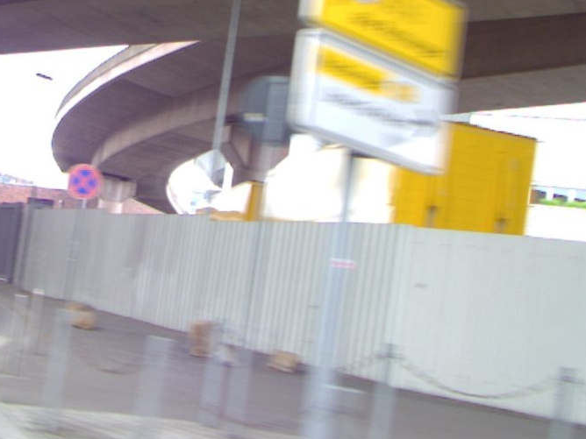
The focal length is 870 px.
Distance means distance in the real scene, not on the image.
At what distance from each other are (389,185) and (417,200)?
600mm

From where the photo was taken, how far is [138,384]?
33.7 feet

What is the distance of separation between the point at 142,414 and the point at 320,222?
8813 millimetres

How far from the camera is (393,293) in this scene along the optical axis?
14720 millimetres

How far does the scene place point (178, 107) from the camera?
5224cm

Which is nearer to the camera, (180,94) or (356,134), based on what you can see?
(356,134)

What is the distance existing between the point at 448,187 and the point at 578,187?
148 ft

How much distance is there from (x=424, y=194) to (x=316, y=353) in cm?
328

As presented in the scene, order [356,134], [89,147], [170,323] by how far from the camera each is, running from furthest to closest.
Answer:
[89,147]
[170,323]
[356,134]

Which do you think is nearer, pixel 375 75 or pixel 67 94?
pixel 375 75

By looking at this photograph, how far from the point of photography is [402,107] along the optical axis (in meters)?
6.85

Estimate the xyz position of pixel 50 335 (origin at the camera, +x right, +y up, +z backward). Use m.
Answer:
(-4.25, -1.96, -14.79)

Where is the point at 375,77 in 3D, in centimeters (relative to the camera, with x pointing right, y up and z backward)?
(56, 98, -660)

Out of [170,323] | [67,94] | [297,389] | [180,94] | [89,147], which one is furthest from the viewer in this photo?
[89,147]

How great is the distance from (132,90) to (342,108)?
158 ft

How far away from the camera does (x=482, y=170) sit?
1657 cm

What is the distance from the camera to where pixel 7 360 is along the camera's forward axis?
35.7ft

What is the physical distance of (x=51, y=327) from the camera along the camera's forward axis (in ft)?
51.2

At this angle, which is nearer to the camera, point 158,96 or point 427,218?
point 427,218

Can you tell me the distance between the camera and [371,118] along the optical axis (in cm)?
659

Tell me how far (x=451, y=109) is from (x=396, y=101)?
1.93ft

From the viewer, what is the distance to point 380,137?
6.68 meters

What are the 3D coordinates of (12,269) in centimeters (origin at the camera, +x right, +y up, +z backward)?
(-880, -151, -2628)
